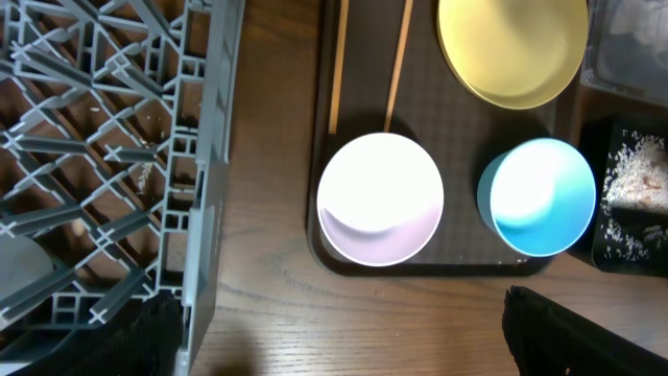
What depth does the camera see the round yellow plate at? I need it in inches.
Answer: 14.7 inches
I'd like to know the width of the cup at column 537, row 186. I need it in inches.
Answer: 4.6 inches
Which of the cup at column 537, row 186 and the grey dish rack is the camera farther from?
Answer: The cup
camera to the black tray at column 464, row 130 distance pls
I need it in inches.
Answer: 14.5 inches
